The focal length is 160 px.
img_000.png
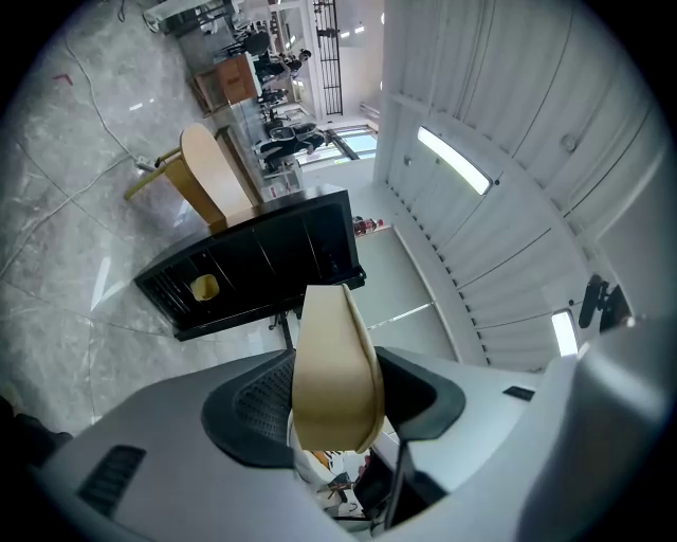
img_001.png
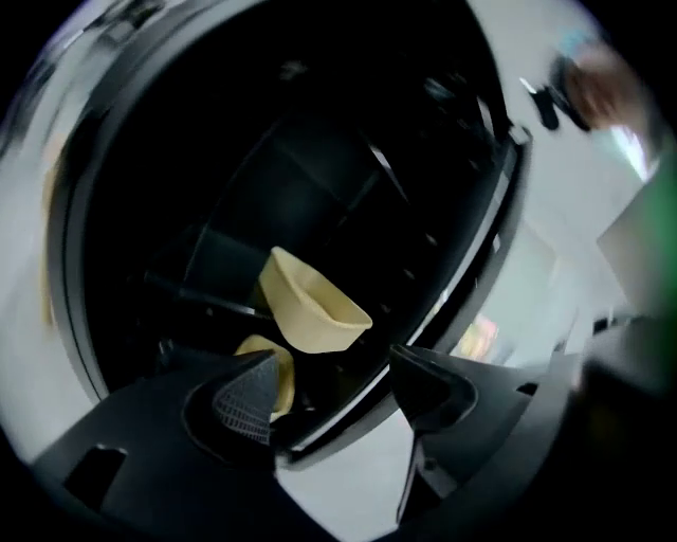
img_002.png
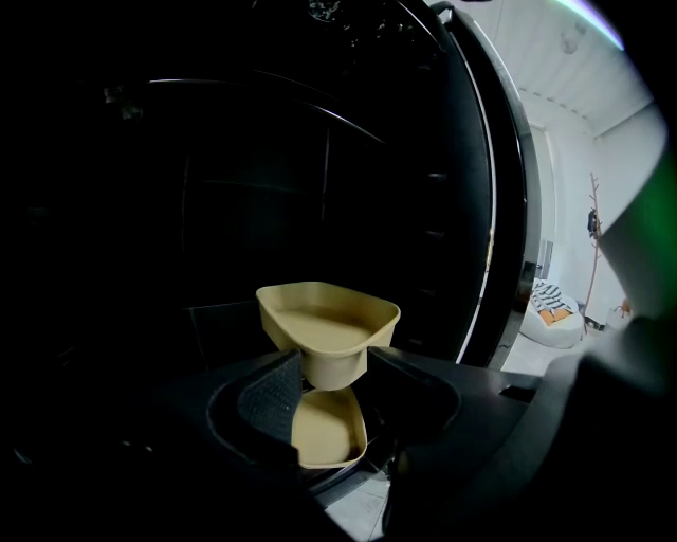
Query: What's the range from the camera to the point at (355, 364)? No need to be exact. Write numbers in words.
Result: ten centimetres
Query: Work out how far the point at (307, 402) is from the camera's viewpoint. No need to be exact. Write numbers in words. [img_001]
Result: twenty-four centimetres
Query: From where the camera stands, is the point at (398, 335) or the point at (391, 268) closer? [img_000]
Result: the point at (398, 335)
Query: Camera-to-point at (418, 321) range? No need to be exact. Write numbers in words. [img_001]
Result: twenty-one centimetres
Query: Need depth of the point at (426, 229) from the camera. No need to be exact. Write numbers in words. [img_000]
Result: two hundred thirty-three centimetres
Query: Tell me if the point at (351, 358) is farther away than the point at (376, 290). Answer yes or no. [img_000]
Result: no
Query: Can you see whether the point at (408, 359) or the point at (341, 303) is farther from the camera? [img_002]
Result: the point at (341, 303)
